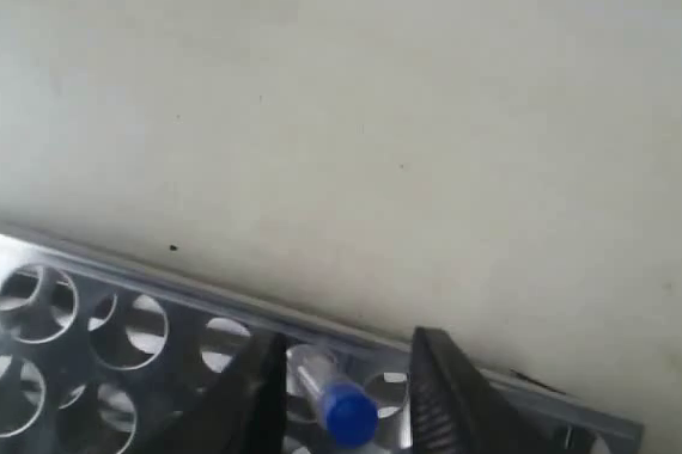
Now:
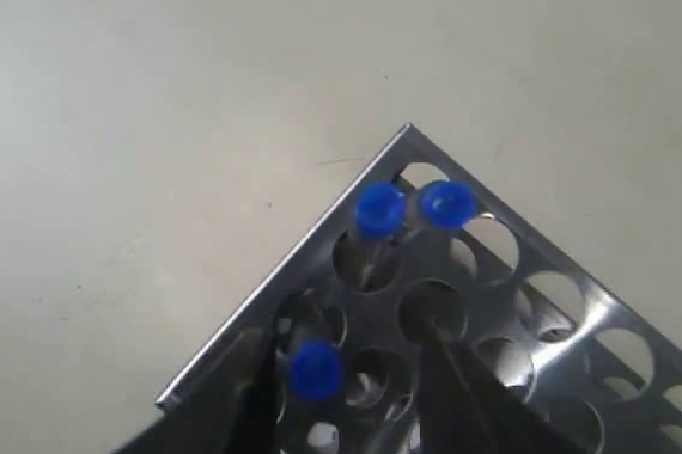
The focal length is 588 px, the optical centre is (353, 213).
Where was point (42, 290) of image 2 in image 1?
out of view
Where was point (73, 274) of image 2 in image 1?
out of view
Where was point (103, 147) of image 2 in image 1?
out of view
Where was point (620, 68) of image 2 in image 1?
out of view
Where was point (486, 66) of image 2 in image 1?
[4, 1]
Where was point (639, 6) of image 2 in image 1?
out of view
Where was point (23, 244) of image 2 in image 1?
out of view
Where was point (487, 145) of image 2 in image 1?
[34, 85]
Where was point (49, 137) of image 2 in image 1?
out of view
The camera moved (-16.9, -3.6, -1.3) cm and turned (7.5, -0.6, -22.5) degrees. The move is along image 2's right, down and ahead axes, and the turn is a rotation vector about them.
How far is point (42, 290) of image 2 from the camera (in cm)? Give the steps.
Same point in image 1: out of view, so can't triangulate
Depth by eye ≈ 23.4 cm
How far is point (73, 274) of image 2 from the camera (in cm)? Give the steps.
Same point in image 1: out of view, so can't triangulate
Depth by eye ≈ 23.7 cm
